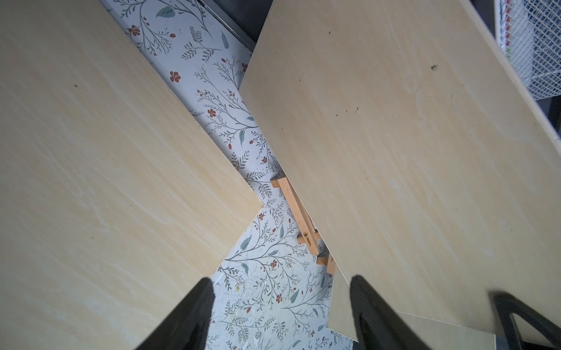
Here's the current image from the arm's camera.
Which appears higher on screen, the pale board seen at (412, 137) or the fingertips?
The pale board seen at (412, 137) is higher in the photo.

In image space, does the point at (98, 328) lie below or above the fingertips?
The point at (98, 328) appears below the fingertips in the picture.

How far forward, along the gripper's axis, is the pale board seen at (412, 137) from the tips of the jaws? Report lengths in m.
0.118 m forward.

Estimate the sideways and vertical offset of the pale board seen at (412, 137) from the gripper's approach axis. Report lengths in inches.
The gripper should go 4.9 in right and 1.3 in up.

